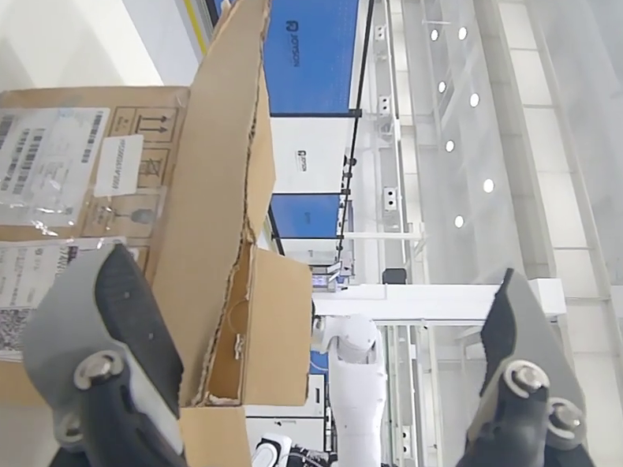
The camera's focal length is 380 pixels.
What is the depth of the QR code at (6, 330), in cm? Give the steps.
True span ≈ 2.8 cm
Edges: (5, 308), (7, 351)
Span in pixels = √((7 − 5)² + (351 − 308)²) = 43 px
Depth = focal length × true span ÷ span in pixels = 380 × 2.8 ÷ 43 = 24.7 cm
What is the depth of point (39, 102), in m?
0.29
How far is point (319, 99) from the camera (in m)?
3.09
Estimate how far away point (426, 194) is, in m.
6.75
